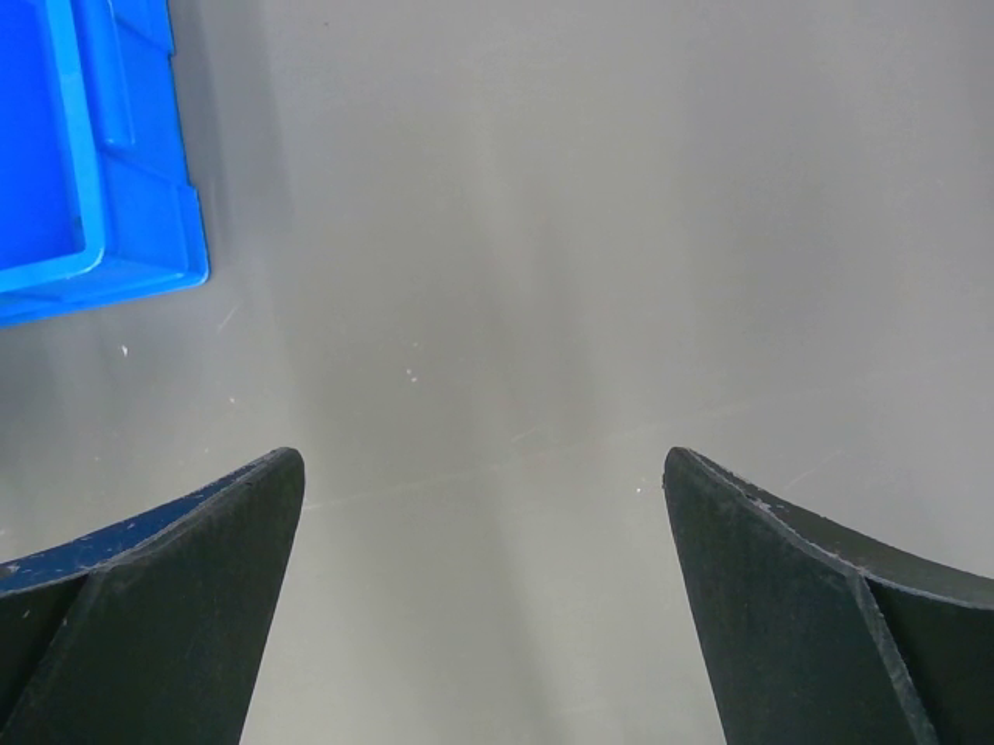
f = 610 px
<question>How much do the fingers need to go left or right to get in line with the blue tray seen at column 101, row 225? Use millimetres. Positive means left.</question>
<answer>174</answer>
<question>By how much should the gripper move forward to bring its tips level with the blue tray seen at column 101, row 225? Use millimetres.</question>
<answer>147</answer>
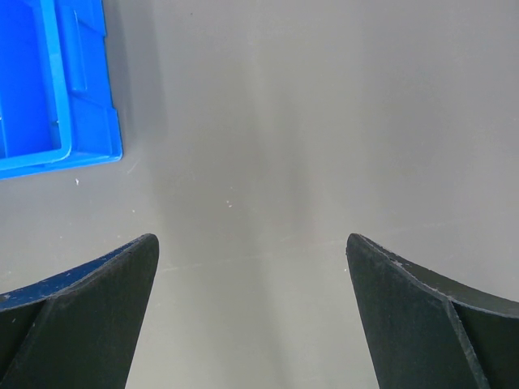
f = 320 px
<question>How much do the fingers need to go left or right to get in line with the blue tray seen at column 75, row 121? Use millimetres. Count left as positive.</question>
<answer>159</answer>
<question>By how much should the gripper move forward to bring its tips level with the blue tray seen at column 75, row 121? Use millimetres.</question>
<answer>150</answer>
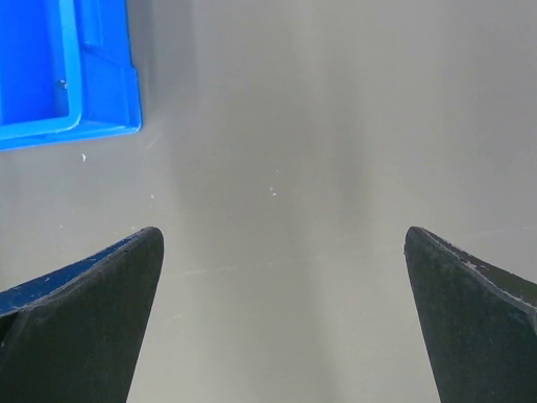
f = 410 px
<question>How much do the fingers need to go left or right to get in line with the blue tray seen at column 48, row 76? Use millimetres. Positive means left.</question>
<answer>217</answer>
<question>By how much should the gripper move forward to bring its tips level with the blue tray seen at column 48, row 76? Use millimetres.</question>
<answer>228</answer>
